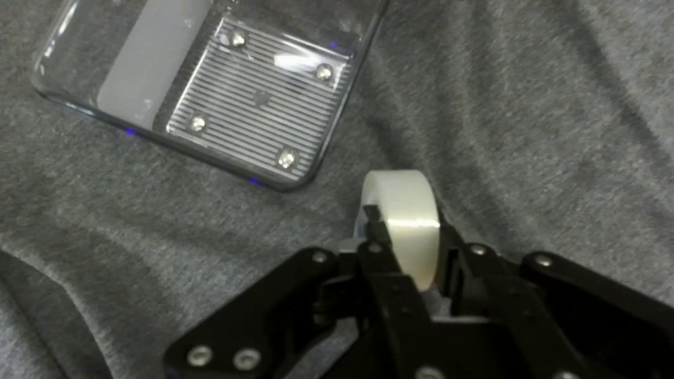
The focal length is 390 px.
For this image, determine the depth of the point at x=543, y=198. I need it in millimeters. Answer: About 198 millimeters.
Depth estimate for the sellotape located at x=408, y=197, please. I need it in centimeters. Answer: About 16.8 centimeters.
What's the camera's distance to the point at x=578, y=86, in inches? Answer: About 8.1 inches.
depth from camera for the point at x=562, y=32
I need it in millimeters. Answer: About 211 millimeters.
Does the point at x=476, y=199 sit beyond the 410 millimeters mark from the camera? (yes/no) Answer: No.
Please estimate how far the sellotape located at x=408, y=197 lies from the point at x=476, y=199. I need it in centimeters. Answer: About 4.8 centimeters.
